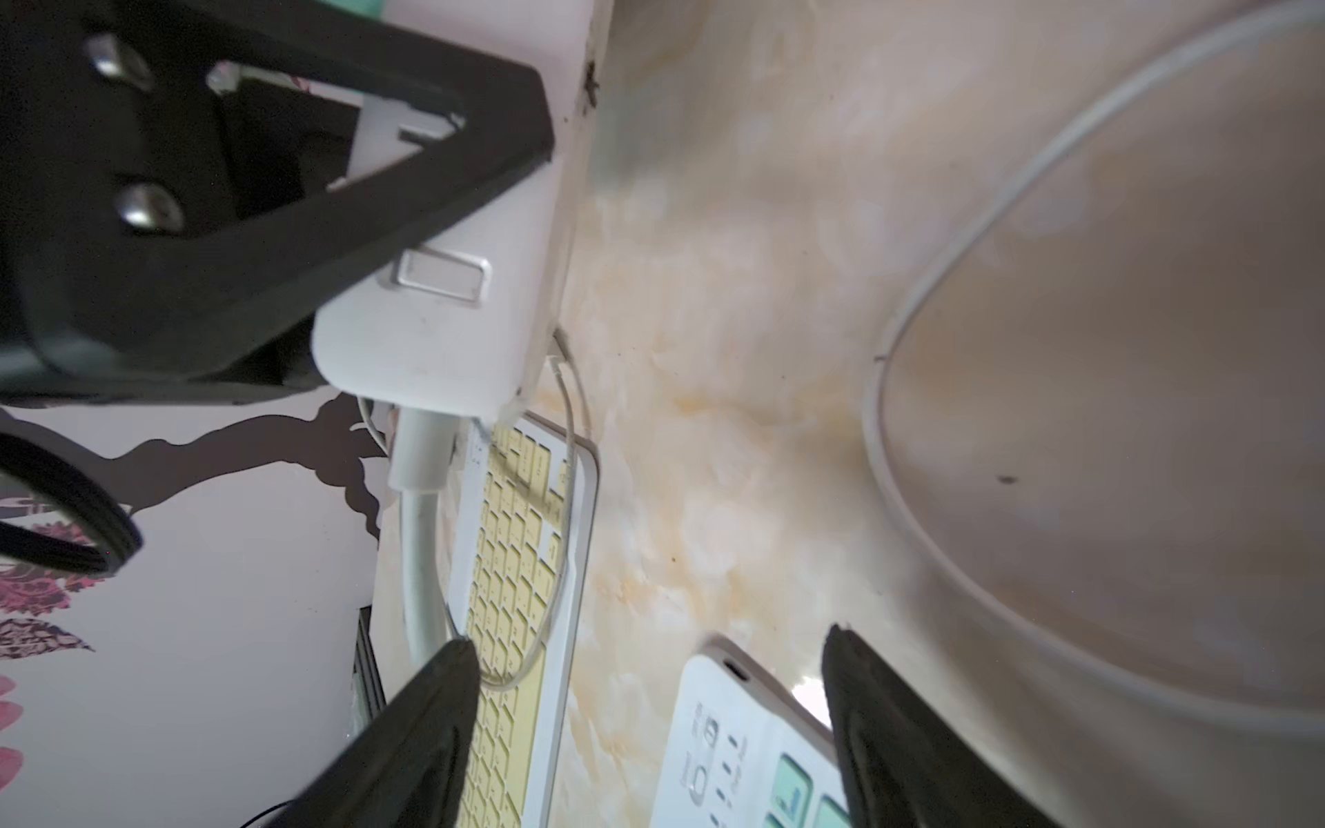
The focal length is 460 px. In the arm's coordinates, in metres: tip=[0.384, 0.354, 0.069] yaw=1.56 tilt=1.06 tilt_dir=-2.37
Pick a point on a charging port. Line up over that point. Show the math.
Charging port: pixel (735, 670)
Where the gripper would land: (796, 624)
Gap right in the image ≈ -0.022 m
Gap up in the image ≈ -0.016 m
Image right, in the arm's axes = (cos(yaw), sin(yaw)) = (cos(1.56), sin(1.56)) = (0.011, 1.000)
Image up, in the arm's axes = (-sin(yaw), cos(yaw)) = (-1.000, 0.011)
Move = gap right × image right + gap up × image up = -0.022 × (0.011, 1.000) + (-0.016) × (-1.000, 0.011) = (0.016, -0.022) m
New position = tip + move = (0.384, 0.354) + (0.016, -0.022) = (0.400, 0.332) m
Distance to move = √(0.016² + (-0.022)²) = 0.027 m
Already lined up (within 0.02 m)? 0.027 ≥ 0.02, so no
